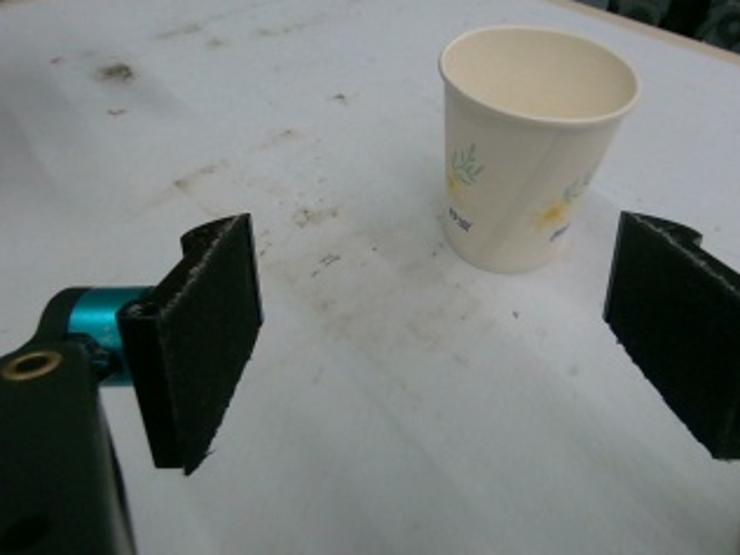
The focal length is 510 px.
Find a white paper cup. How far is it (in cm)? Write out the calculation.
Location: (539, 85)
Edge pixels: (538, 30), (545, 264)
Span in the image = sqrt((545 - 538)^2 + (264 - 30)^2) = 234 px
True span: about 9.5 cm
Depth = focal length * true span / span in the image = 510 * 9.5 / 234 = 20.7 cm
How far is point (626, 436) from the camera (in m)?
0.171
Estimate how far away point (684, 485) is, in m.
0.160
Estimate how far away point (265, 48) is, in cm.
37.3
